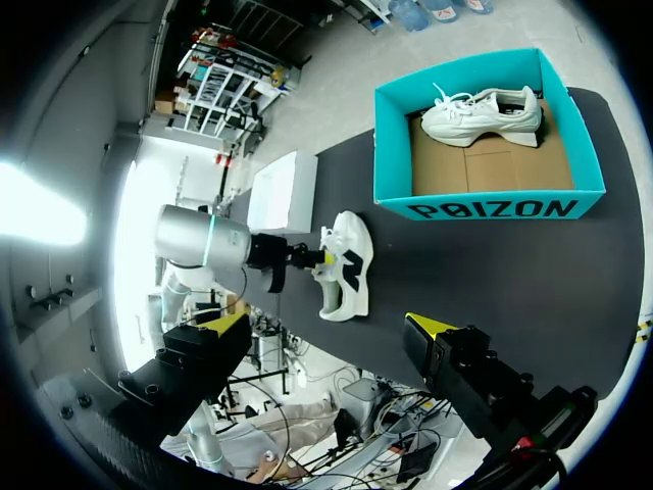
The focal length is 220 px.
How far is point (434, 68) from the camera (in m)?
0.29
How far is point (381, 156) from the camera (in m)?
0.39
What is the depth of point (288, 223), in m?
0.70
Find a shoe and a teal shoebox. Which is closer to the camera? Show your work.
Shoe: at (345, 244), depth ≈ 54.2 cm
Teal shoebox: at (472, 204), depth ≈ 27.9 cm
Compare the depths: 27.9 < 54.2
Answer: teal shoebox
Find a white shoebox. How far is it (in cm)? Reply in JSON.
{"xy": [282, 196], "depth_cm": 92.6}
